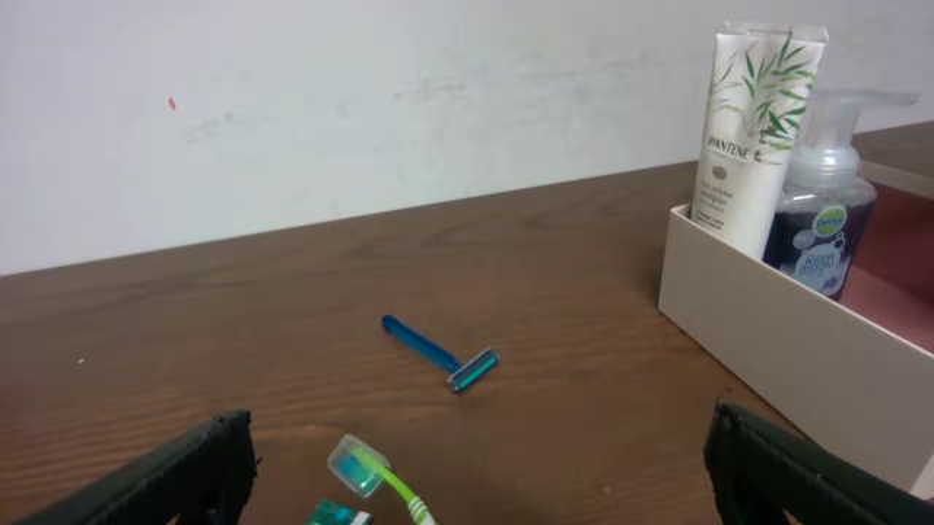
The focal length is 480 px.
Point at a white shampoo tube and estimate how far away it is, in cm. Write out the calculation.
Location: (766, 57)
Edge pixels: (707, 118), (792, 144)
Apparent size = sqrt((792 - 707)**2 + (144 - 118)**2) = 89 px
Actual size ~ 5.1 cm
Depth = focal length * actual size / apparent size = 480 * 5.1 / 89 = 27.5 cm
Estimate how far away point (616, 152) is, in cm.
63.3
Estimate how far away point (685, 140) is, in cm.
64.4
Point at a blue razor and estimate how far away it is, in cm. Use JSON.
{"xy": [469, 372], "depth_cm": 33.7}
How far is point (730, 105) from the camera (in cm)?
28.6
